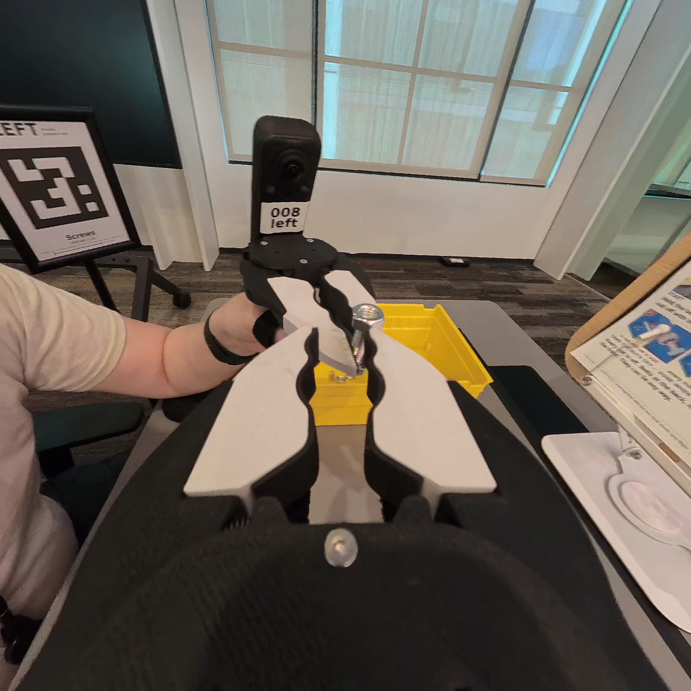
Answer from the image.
How much distance separates the camera from the spot at [164, 48] in meters?
=> 1.712 m.
The spot at [163, 538] to the spot at [433, 284], how far in meters?
=> Close to 2.791 m.
What's the depth to the spot at [6, 50] in meters?
=> Roughly 0.917 m from the viewpoint.
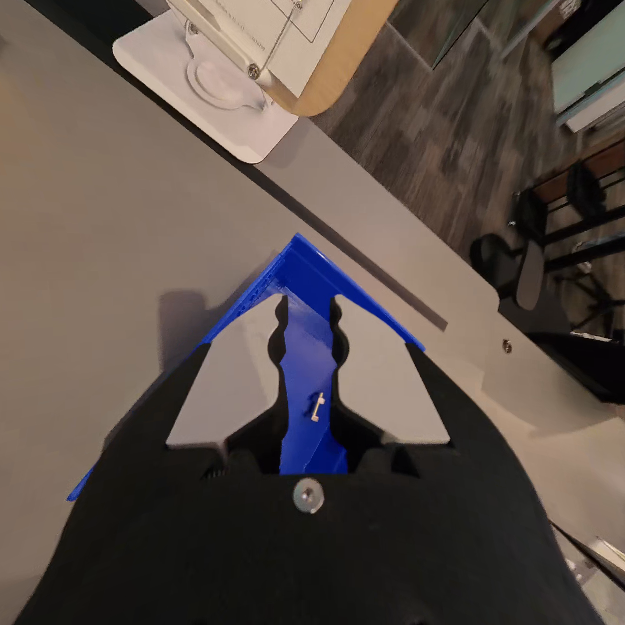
How much distance separates the camera from the spot at [584, 284] in meters?
=> 2.265 m.
The spot at [584, 284] to the spot at [348, 416], how far in meters?
=> Close to 3.219 m.
What's the depth to the spot at [552, 410] in meters?
=> Roughly 0.634 m from the viewpoint.
